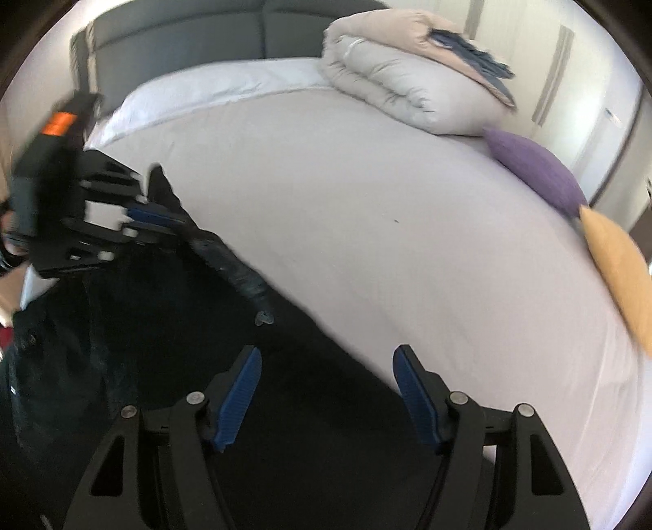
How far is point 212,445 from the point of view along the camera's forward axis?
0.200 ft

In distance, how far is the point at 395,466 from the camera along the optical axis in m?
0.149

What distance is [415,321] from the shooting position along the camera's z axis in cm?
22.5

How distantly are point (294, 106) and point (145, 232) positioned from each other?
0.652 m

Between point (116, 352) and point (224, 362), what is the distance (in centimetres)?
11.3

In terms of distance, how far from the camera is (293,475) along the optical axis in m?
0.139

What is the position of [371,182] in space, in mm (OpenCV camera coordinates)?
(71, -152, 363)

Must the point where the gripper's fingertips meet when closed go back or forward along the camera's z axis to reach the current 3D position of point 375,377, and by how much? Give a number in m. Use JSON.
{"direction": "forward", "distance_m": 0.063}

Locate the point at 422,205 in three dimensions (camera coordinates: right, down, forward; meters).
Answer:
(0.144, -0.110, 0.341)

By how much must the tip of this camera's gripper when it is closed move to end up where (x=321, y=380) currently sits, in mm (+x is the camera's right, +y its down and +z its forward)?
(-4, 43, 58)

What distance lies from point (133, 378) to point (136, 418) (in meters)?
0.137

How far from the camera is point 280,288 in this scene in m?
0.235

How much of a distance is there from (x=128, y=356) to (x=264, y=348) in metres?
0.131

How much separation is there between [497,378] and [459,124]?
75.0cm

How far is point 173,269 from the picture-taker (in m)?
0.229

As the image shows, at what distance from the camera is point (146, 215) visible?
135 millimetres

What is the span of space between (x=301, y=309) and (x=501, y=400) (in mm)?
215

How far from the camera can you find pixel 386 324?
22.2cm

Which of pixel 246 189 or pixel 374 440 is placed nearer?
pixel 374 440

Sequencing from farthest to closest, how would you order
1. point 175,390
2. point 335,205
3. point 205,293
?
1. point 335,205
2. point 205,293
3. point 175,390

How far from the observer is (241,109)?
0.565 meters

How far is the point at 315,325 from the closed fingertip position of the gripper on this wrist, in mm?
87

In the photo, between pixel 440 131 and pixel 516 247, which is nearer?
pixel 516 247

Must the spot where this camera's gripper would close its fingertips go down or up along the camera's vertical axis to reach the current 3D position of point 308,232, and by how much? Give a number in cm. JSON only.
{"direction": "up", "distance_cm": 9.1}

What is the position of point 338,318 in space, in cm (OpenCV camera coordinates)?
(1.1, 3.4, 22.2)

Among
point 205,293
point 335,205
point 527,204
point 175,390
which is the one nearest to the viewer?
point 175,390

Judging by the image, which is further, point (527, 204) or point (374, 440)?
point (527, 204)
